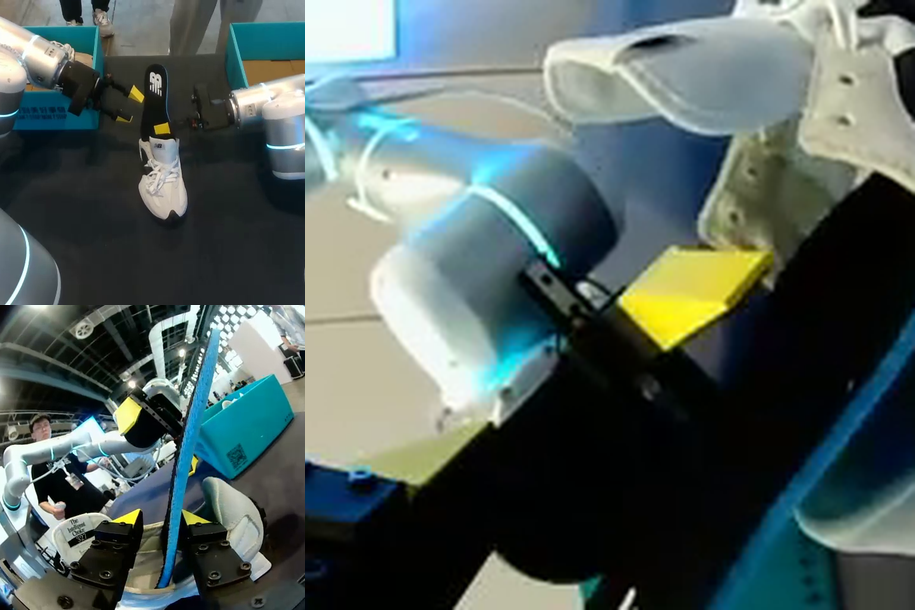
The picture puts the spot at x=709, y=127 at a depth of 6.2 in.
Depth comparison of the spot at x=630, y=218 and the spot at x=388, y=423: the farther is the spot at x=388, y=423.
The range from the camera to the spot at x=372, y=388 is 90.2 in.
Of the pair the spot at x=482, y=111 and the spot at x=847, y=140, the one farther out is the spot at x=482, y=111.
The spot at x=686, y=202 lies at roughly 23.6 in from the camera.
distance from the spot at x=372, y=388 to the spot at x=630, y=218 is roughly 69.3 in
